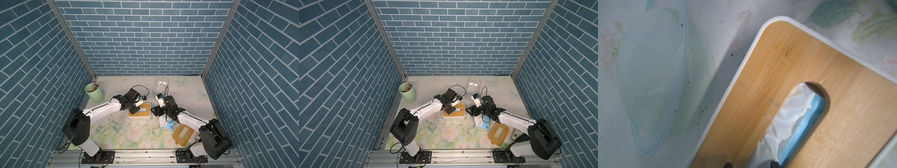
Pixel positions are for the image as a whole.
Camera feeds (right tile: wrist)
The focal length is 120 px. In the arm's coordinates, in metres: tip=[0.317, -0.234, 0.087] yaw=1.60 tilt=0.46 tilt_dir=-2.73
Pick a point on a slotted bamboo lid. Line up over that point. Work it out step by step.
Slotted bamboo lid: pixel (850, 130)
Spot straight below the gripper: (752, 162)
Gap right in the image ≈ 0.073 m
Gap up in the image ≈ 0.027 m
Image right, in the arm's axes = (cos(yaw), sin(yaw)) = (cos(1.60), sin(1.60)) = (-0.029, 1.000)
Image up, in the arm's axes = (-sin(yaw), cos(yaw)) = (-1.000, -0.029)
Move = gap right * image right + gap up * image up = 0.073 * (-0.029, 1.000) + 0.027 * (-1.000, -0.029) = (-0.029, 0.072) m
New position = tip + move = (0.317, -0.234) + (-0.029, 0.072) = (0.288, -0.162) m
Length of the move = sqrt((-0.029)^2 + 0.072^2) = 0.078 m
Lined up to begin with (within 0.02 m)? 0.078 >= 0.02, so no
